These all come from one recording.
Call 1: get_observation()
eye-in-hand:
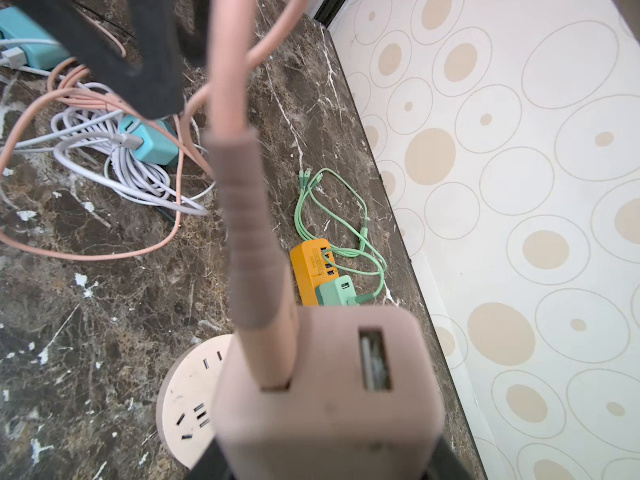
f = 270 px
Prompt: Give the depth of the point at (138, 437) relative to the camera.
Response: The depth is 22 centimetres.

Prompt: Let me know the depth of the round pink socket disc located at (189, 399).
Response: 23 centimetres or so.

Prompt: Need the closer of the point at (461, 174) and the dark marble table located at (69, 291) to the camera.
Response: Pretty sure it's the dark marble table located at (69, 291).

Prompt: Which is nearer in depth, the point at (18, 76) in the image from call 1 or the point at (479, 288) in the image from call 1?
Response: The point at (18, 76) in the image from call 1, it seems.

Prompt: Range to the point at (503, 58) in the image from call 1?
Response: The point at (503, 58) in the image from call 1 sits about 43 centimetres away.

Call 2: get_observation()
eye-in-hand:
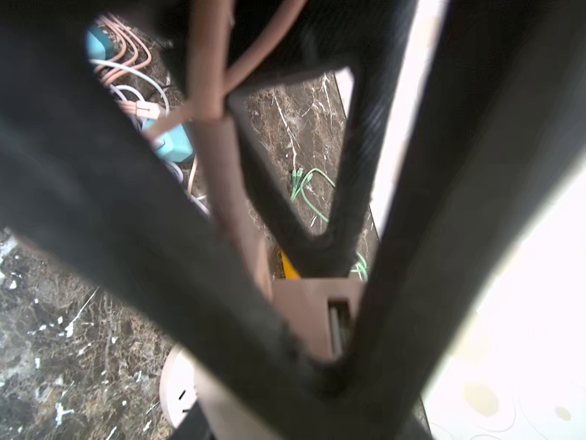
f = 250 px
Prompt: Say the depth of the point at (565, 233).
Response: Somewhere near 37 centimetres.

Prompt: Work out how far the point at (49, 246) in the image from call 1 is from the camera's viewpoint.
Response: The point at (49, 246) in the image from call 1 sits about 23 centimetres away.

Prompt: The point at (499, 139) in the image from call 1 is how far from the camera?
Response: It's roughly 44 centimetres from the lens.

